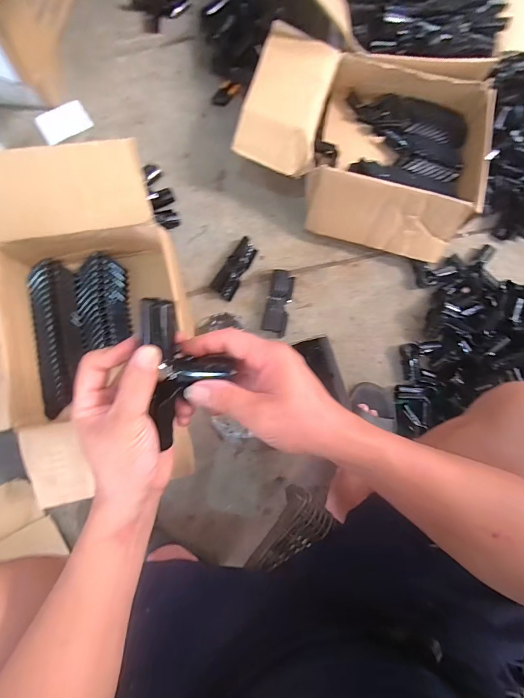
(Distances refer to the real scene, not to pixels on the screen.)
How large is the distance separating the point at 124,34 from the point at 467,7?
741mm

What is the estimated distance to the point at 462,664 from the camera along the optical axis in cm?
37.4

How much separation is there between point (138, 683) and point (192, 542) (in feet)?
1.122

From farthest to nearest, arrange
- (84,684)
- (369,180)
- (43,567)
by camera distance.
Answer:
(369,180) > (43,567) > (84,684)

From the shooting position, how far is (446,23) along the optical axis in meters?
0.720

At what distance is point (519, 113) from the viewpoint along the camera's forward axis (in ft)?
2.669

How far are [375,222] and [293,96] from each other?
0.283 metres

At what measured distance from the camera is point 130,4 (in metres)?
0.814

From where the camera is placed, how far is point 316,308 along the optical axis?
2.505ft

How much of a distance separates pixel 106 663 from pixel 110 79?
103.5 centimetres

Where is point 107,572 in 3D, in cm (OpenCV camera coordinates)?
(-12.4, 18.0, 28.5)

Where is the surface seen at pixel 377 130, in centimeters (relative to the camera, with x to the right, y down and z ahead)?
(26.0, -49.2, 79.6)

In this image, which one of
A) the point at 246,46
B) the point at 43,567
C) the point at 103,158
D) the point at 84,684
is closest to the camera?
the point at 84,684

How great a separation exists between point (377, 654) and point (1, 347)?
665mm

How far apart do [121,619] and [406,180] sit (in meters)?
0.838

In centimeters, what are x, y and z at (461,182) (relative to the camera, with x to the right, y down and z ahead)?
(42.9, -35.7, 76.0)

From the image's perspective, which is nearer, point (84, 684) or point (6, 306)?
point (84, 684)

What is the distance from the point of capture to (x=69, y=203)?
0.600 meters

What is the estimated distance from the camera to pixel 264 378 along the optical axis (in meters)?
0.288

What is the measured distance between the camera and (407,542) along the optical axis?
44.2 cm

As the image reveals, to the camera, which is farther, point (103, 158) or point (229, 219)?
point (229, 219)

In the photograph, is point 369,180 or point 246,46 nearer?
point 369,180

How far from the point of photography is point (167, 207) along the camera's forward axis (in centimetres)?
75.2
